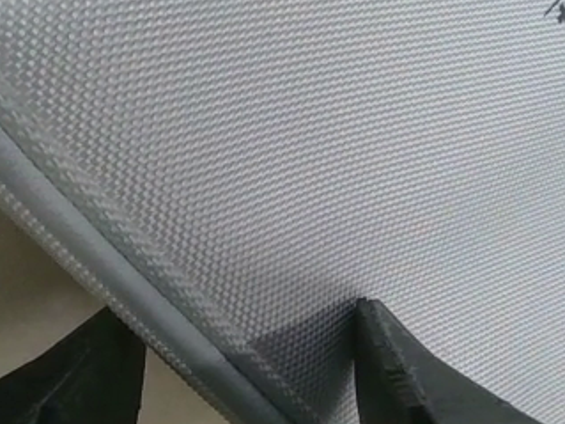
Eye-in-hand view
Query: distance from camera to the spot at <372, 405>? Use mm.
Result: 111
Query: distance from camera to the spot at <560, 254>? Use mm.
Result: 170
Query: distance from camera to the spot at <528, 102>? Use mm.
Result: 155
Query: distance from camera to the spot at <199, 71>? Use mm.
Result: 110
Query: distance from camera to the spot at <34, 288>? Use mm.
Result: 188
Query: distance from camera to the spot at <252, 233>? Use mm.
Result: 121
